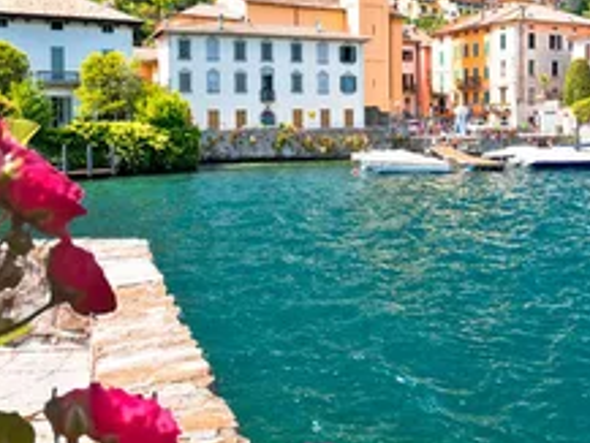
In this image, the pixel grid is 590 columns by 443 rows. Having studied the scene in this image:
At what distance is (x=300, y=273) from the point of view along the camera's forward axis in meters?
15.7

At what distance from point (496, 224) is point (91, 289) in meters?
22.1

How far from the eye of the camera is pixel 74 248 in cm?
120

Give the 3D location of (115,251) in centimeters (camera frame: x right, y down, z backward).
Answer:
(-201, 31, -980)

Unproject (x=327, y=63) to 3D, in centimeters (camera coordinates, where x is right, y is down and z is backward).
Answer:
(210, -965, -4856)

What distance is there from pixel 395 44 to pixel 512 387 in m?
48.4

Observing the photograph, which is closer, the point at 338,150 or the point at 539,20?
the point at 338,150

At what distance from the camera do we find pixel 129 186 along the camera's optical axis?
33.6 m

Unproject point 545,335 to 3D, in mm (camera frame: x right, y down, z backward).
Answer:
(3601, 1628, -11333)

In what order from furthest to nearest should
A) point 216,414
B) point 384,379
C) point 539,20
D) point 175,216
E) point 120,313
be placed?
point 539,20 > point 175,216 > point 384,379 > point 120,313 > point 216,414

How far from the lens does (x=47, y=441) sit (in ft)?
14.7

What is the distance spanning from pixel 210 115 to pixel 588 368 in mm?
37754

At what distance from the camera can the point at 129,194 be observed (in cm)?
3038

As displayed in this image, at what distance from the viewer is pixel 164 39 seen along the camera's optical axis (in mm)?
44673

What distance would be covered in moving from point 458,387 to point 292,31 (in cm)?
4028

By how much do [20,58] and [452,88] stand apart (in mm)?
41005

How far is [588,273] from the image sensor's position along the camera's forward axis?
1563 cm

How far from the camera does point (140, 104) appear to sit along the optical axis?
131 ft

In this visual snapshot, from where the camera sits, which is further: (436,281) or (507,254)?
(507,254)

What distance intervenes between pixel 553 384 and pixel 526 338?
6.46ft

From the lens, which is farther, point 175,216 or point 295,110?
point 295,110

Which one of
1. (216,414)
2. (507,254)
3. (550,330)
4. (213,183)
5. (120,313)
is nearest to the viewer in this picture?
(216,414)

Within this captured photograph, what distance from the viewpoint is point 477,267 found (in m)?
16.3
